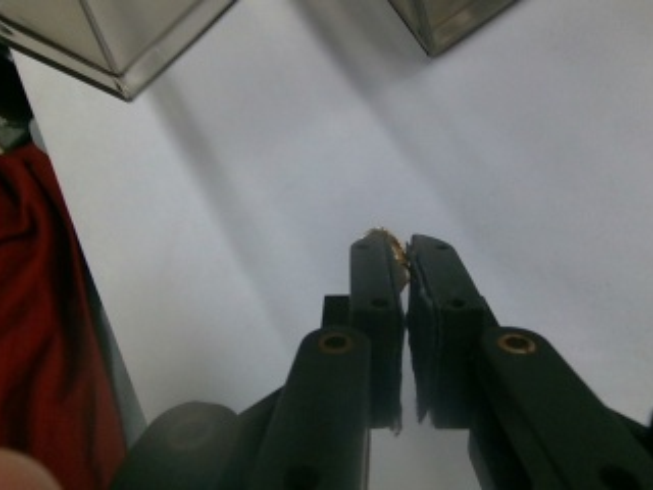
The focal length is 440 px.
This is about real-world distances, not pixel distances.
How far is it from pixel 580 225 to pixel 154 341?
0.160 m

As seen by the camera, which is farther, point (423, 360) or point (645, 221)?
point (645, 221)

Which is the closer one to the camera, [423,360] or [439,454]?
[423,360]

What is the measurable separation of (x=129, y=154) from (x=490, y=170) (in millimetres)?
148

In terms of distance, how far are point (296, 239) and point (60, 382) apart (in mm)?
230

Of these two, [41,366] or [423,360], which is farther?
[41,366]

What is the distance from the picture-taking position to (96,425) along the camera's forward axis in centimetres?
30.7

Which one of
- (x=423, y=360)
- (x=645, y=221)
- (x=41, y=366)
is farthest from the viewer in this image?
(x=41, y=366)

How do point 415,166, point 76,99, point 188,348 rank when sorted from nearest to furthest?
point 415,166 < point 188,348 < point 76,99

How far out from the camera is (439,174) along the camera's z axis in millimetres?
144

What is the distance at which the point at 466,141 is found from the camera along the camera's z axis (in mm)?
141

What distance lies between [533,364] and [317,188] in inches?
4.27

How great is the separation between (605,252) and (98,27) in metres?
0.139

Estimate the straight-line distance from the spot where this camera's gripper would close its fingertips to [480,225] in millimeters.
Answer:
44

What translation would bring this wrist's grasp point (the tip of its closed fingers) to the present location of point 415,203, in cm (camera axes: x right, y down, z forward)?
(1.3, -2.2, 3.4)

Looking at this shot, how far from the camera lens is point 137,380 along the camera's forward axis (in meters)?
0.181

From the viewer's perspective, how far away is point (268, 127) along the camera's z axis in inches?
6.69

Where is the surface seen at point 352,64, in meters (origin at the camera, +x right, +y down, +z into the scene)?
(0.009, -0.065, 0.159)

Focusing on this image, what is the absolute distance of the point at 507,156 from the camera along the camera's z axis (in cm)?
13.6

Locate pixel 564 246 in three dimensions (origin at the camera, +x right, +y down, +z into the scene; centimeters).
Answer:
(7.1, 0.0, 12.7)

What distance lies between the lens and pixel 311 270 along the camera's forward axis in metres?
0.158

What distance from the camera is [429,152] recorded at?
146mm

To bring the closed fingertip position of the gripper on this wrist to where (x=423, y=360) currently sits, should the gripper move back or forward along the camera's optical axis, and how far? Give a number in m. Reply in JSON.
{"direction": "back", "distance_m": 0.026}

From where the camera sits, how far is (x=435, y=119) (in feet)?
0.478

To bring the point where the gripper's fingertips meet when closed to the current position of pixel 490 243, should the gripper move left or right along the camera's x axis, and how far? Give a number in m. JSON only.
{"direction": "right", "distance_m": 0.035}

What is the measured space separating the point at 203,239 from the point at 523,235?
0.117m

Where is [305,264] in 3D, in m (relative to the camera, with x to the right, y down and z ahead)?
(-0.007, 0.007, 0.159)
